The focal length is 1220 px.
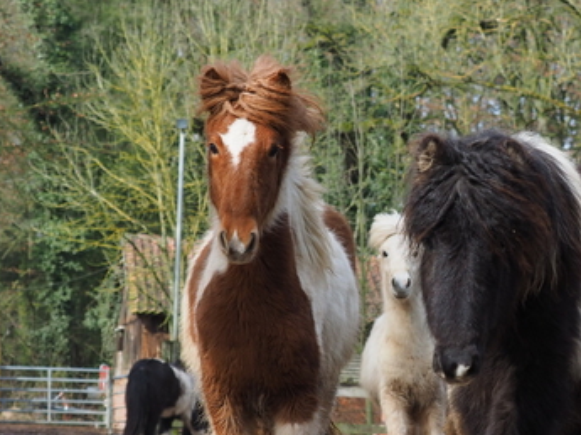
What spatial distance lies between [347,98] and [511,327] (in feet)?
77.4

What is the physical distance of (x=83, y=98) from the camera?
2535 cm

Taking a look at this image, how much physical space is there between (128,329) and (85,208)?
10.4 m

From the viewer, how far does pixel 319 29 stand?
29164mm

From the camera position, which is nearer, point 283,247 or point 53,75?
point 283,247

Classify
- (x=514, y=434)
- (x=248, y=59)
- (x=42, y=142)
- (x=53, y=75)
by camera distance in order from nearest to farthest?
1. (x=514, y=434)
2. (x=42, y=142)
3. (x=248, y=59)
4. (x=53, y=75)

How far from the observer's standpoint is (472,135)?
4.45 meters

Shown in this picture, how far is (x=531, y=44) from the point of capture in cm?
2423

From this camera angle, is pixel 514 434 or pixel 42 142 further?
pixel 42 142

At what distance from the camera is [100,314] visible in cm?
3528

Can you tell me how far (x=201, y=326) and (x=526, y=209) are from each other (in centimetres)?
192

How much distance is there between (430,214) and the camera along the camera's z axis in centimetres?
417

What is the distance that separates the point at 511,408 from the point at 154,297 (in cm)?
2568

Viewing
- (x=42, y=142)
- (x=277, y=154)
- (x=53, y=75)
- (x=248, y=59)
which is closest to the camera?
(x=277, y=154)

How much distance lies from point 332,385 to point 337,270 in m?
0.65

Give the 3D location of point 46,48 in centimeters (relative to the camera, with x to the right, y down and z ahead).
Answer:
(-675, -467, 3449)

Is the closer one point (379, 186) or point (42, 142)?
point (42, 142)

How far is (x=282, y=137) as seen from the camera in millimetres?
5632

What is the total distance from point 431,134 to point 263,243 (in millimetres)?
1453

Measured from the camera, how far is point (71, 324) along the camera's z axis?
38487 millimetres

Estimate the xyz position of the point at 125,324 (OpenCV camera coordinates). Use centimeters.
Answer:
(-500, 325, 3720)

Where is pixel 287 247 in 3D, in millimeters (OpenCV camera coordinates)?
(-15, 137, 5669)

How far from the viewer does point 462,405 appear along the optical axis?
176 inches
